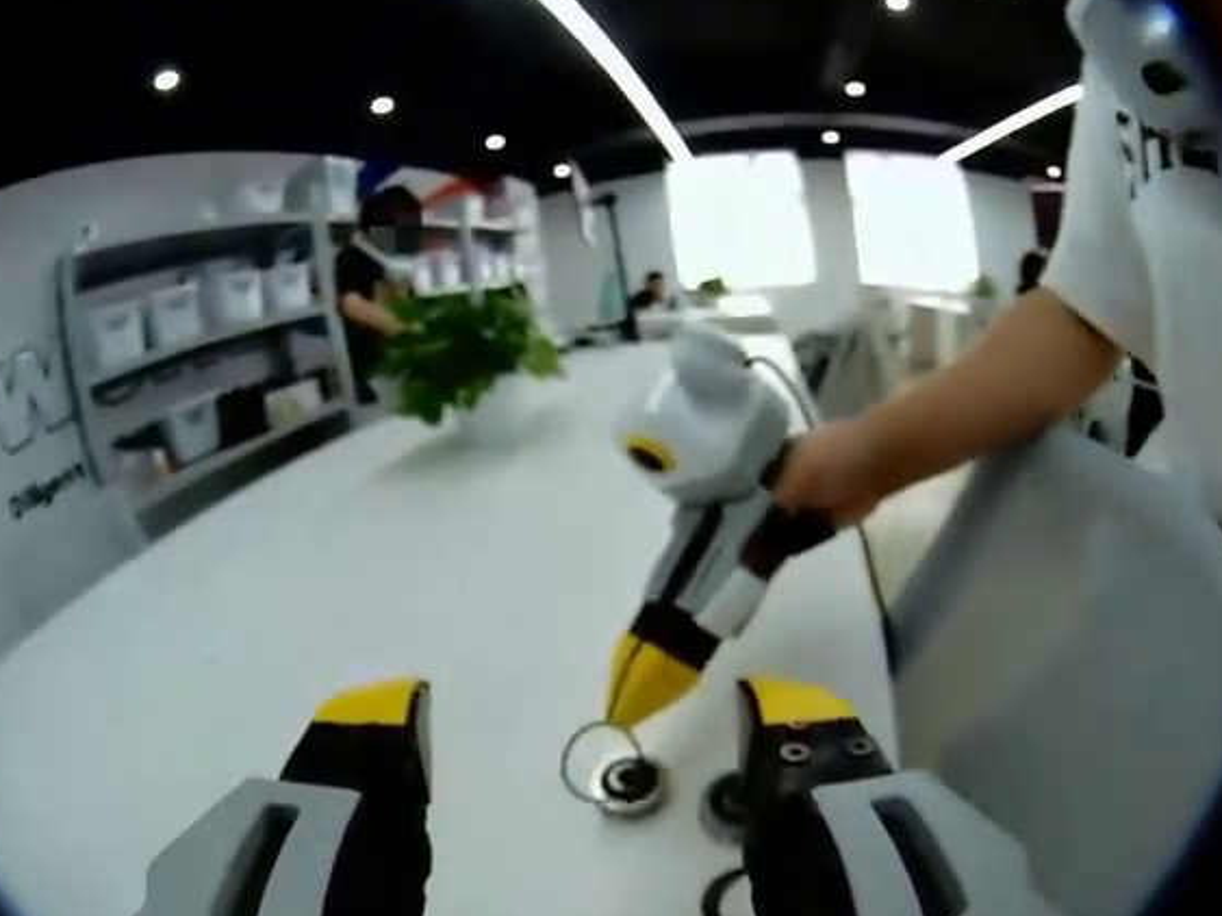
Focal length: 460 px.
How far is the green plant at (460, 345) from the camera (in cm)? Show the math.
Physical size ≈ 28.3 cm
Opposite edges: (386, 375), (532, 317)
Size in pixels = √((532 − 386)² + (375 − 317)²) = 157 px
Depth = focal length × physical size / size in pixels = 460 × 28.3 / 157 = 82.9 cm
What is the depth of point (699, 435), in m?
0.20
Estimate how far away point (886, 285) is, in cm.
381.8
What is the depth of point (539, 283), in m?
4.45
